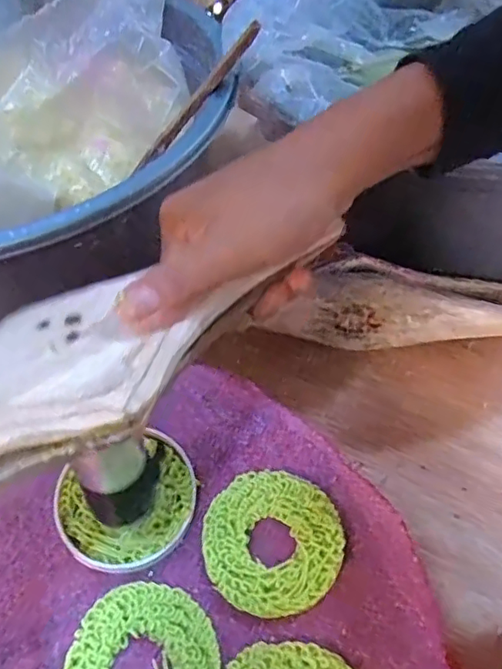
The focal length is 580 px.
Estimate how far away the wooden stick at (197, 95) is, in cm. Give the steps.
Opposite edges: (258, 21), (137, 171)
Actual size: about 15.4 cm
Size in pixels = sqrt((258 - 137)^2 + (171 - 21)^2) = 193 px
Distance from the camera = focal length * actual size / size in pixels = 580 * 15.4 / 193 = 46.3 cm
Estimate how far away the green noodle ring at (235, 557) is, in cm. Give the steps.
Opposite edges: (273, 470), (273, 619)
Actual size: about 8.4 cm
Size in pixels = 619 - 470 = 149 px
Distance from the camera = focal length * actual size / size in pixels = 580 * 8.4 / 149 = 32.7 cm
